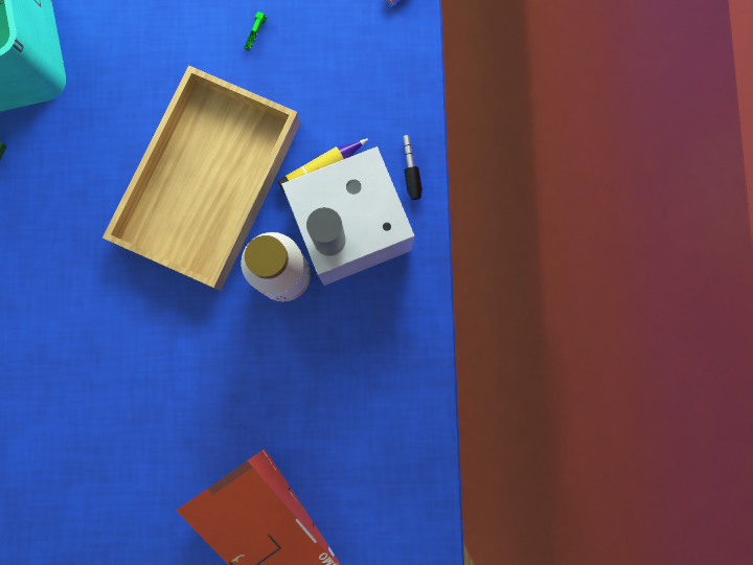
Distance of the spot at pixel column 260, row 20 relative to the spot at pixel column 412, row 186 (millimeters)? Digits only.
203
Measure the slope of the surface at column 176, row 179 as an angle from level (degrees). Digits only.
0
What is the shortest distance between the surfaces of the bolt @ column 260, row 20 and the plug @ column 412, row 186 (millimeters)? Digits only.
157
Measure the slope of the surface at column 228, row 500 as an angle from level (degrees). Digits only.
30
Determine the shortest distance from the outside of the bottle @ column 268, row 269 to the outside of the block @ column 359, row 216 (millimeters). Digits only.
6
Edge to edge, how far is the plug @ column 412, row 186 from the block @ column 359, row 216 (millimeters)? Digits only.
16
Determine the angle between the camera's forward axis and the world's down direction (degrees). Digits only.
7
